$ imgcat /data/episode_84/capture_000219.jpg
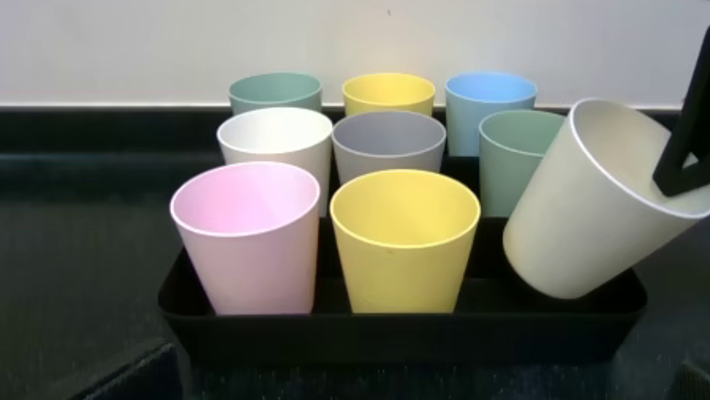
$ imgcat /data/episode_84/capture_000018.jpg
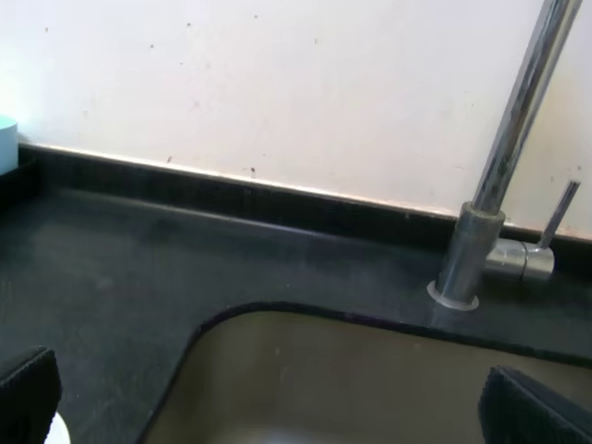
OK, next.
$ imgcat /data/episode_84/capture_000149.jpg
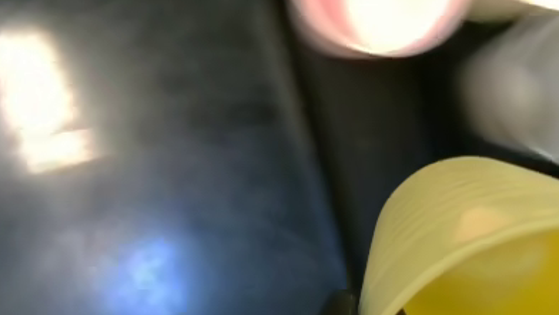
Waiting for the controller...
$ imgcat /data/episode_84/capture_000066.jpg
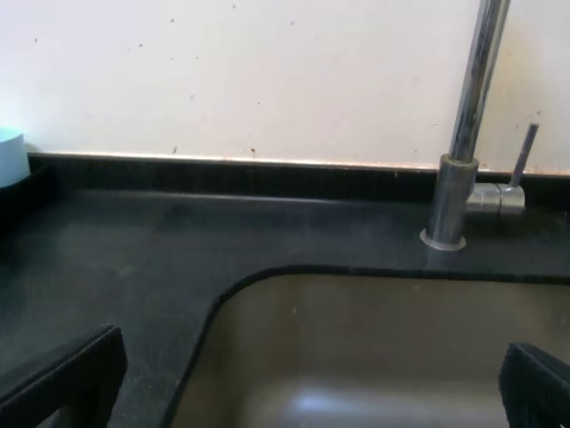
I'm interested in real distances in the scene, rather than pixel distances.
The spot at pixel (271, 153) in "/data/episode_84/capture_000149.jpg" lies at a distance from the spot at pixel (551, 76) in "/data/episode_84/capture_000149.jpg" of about 15.9 cm.
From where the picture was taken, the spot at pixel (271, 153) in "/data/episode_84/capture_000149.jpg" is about 28.5 cm away.
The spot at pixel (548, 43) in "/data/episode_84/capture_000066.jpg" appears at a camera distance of 40.2 cm.
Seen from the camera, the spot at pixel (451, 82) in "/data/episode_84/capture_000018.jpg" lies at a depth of 44.3 cm.
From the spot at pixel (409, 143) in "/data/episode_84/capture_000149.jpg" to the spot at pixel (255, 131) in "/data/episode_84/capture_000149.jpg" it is 9.8 cm.
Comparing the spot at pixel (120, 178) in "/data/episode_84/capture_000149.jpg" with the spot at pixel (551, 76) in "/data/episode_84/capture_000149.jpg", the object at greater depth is the spot at pixel (120, 178) in "/data/episode_84/capture_000149.jpg".
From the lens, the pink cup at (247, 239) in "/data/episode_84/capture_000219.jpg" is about 24.1 cm away.
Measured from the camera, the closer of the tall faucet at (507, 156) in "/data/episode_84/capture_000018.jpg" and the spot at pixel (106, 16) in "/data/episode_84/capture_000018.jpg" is the tall faucet at (507, 156) in "/data/episode_84/capture_000018.jpg".
